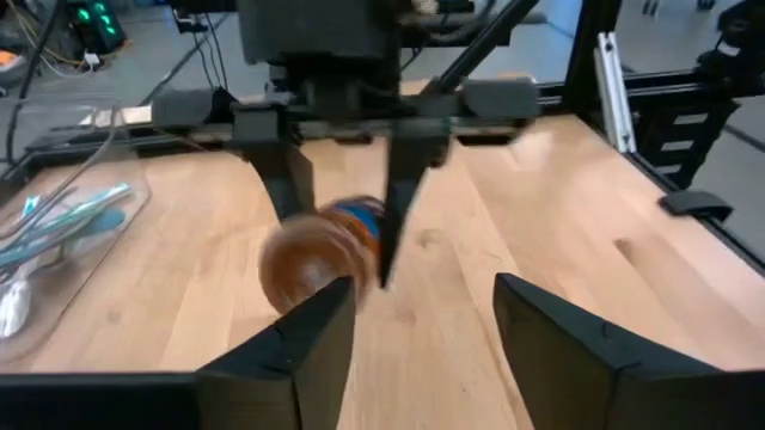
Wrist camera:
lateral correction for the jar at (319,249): 4 centimetres to the left
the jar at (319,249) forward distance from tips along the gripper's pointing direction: 4 centimetres
